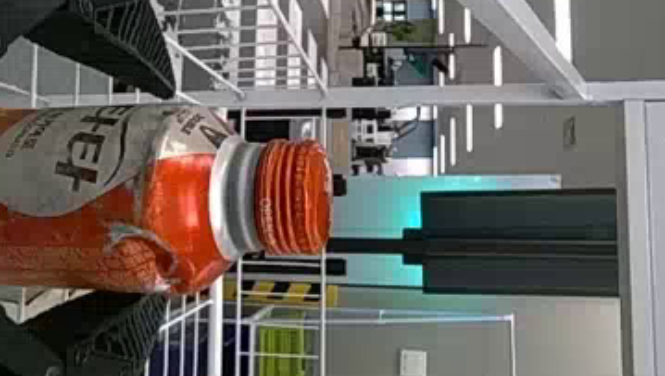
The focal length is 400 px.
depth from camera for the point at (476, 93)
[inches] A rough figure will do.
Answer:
About 13 in.
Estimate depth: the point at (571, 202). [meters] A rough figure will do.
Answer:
About 1.19 m from the camera.
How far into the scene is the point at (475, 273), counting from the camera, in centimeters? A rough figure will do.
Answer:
Estimated at 125 cm.
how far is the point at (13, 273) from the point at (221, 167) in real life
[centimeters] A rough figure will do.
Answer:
I get 7 cm.
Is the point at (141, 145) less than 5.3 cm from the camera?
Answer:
No.
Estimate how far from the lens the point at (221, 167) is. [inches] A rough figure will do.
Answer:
About 5 in from the camera.
